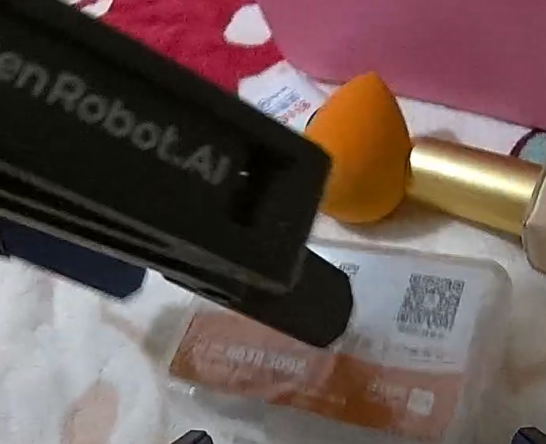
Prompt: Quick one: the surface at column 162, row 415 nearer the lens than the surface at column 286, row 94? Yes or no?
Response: Yes

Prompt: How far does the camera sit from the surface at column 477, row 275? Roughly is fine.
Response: Approximately 148 millimetres

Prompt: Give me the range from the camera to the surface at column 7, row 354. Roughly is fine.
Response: Approximately 222 millimetres

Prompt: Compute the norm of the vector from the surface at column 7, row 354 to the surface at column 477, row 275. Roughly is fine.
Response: Approximately 184 millimetres

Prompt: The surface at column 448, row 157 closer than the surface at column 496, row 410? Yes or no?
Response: No

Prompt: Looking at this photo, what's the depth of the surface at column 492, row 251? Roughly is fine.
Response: Approximately 179 millimetres

